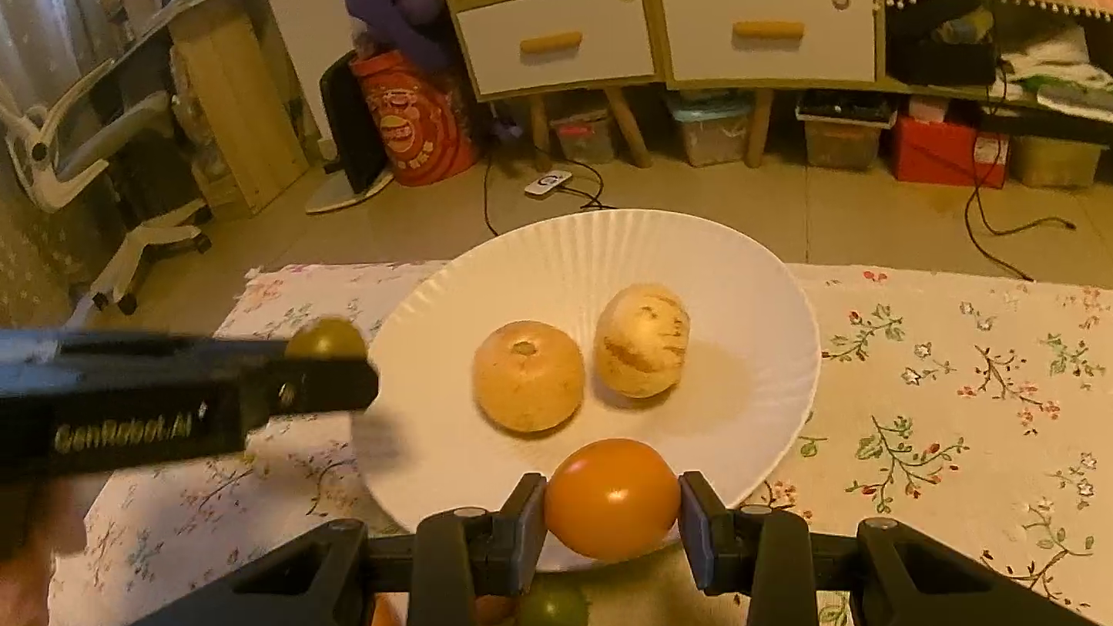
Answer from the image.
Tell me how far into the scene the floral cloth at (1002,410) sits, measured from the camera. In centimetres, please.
I'd estimate 21.9 cm.
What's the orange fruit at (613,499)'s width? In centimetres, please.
Maybe 3.2 cm.
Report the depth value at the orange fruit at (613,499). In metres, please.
I'd estimate 0.129 m.
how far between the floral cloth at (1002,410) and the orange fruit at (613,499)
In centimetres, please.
Best guess: 20.1 cm.
